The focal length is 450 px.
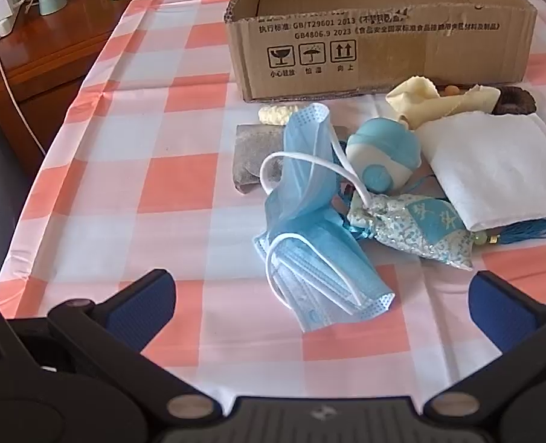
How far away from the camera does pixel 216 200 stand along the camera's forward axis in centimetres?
31.0

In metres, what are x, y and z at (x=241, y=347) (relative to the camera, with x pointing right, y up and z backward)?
(-0.018, -0.068, -0.237)

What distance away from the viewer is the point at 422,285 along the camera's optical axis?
245 mm

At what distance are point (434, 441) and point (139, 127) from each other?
14.29 inches

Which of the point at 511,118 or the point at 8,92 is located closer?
the point at 511,118

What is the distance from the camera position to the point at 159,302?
0.447 feet

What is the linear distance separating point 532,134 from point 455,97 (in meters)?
0.065

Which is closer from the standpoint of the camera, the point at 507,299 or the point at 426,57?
the point at 507,299

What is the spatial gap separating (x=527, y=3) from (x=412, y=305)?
270 millimetres

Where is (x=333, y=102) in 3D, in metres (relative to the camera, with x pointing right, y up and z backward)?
(0.050, 0.099, -0.363)

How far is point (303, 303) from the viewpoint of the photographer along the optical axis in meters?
0.240

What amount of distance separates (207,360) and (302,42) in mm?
237

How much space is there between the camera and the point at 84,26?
664 millimetres

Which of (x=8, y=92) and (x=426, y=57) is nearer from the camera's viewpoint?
(x=426, y=57)

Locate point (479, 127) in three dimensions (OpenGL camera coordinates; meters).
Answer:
(0.145, 0.064, -0.289)

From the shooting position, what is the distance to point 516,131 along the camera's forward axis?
0.286 meters

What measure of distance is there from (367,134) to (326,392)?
15.4 centimetres

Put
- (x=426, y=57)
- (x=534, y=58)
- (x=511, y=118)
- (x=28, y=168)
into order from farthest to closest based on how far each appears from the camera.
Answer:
(x=28, y=168)
(x=534, y=58)
(x=426, y=57)
(x=511, y=118)

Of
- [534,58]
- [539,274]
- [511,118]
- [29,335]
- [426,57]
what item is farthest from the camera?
[534,58]

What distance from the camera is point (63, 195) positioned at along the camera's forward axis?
32.5cm

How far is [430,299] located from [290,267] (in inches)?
3.17

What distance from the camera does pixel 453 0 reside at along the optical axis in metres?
0.446

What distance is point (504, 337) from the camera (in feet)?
0.356
